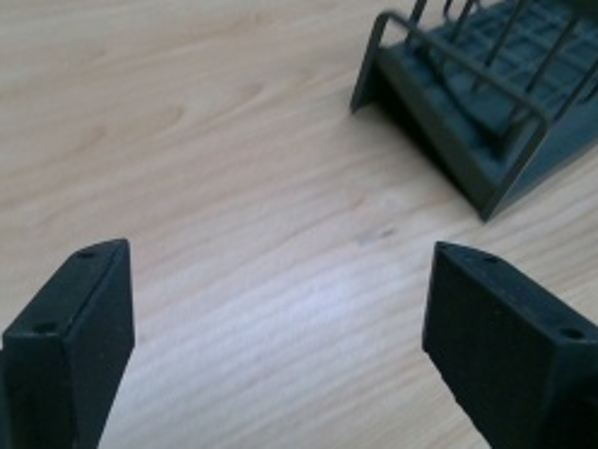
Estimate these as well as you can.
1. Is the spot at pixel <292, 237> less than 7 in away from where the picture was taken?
nope
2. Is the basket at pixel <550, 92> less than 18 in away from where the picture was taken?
yep
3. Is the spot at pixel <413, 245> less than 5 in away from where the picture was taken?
nope
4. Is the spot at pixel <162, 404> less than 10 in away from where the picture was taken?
yep
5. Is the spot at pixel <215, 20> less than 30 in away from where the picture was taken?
yep
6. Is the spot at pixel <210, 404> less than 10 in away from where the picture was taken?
yep
